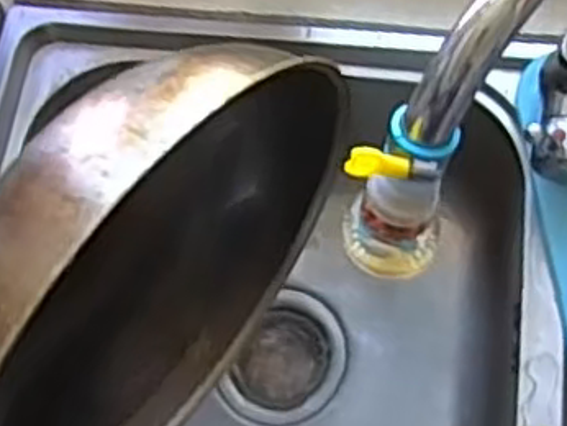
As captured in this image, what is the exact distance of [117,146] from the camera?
1.616ft

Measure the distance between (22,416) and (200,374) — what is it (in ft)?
0.449

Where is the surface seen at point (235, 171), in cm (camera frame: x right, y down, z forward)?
(-3.2, -2.9, 70.6)

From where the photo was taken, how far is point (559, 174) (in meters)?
0.669

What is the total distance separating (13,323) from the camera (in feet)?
1.520

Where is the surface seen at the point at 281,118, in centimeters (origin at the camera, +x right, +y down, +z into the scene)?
(-0.1, -6.3, 69.3)

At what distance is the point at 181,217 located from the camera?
699mm

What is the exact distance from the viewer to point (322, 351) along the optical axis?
0.892 m

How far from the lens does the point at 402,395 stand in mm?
854

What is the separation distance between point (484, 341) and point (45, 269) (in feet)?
1.523

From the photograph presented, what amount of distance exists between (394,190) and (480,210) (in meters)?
0.408

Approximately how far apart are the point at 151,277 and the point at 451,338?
27.2cm

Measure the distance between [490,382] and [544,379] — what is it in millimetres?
166

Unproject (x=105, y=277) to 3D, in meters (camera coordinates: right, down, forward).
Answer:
(-0.112, 0.040, 0.683)

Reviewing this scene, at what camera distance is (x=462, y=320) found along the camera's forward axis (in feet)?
2.801

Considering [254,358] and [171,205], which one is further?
[254,358]

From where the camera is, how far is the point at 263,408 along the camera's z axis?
869 millimetres

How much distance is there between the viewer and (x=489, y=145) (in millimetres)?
845

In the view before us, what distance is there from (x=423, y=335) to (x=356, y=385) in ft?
0.223
